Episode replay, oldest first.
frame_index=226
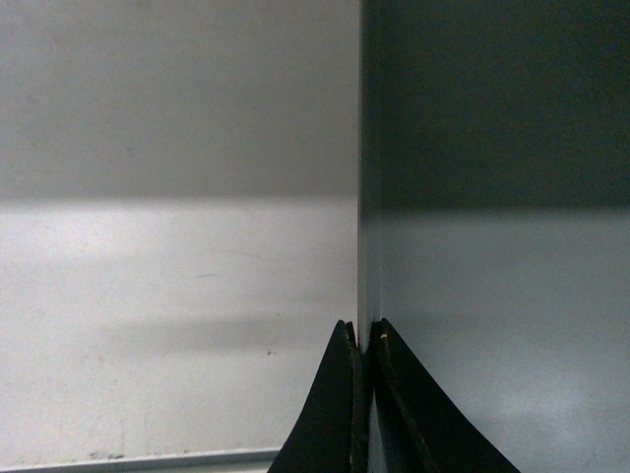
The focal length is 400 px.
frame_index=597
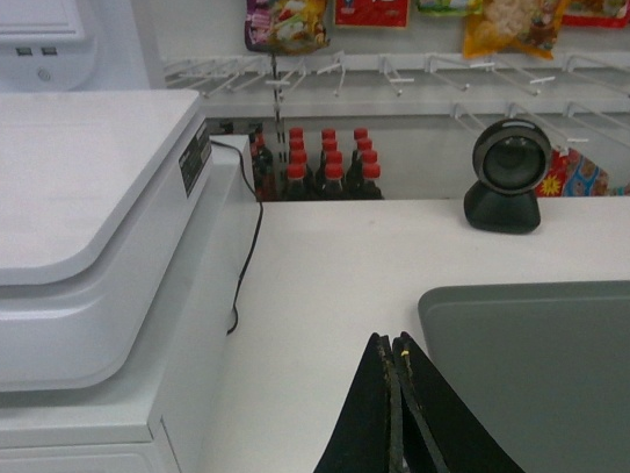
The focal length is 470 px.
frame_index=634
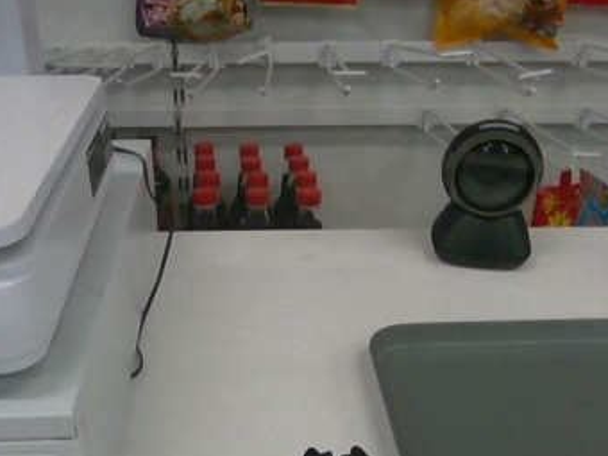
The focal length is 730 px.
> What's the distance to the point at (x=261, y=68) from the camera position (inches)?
About 45.3 in.
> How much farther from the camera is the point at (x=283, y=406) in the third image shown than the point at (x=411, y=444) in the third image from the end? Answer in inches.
17.4 in.
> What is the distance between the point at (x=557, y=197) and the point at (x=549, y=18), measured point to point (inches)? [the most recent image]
About 11.2 in.
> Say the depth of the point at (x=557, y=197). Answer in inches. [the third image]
About 48.3 in.
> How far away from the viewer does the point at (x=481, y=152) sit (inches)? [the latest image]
About 27.3 in.
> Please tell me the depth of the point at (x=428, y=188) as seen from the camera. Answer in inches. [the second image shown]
About 45.1 in.
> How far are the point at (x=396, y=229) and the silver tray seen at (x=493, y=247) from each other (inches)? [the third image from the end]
About 1.1 in.
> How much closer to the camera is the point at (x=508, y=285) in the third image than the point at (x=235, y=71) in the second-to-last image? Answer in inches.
12.1 in.
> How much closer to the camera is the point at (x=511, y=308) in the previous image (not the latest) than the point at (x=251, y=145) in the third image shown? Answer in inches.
27.6 in.
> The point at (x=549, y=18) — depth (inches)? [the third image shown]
About 43.7 in.
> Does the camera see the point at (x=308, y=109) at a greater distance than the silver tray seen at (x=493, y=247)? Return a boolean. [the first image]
True
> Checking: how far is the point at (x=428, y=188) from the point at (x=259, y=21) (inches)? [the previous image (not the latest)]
About 21.1 in.
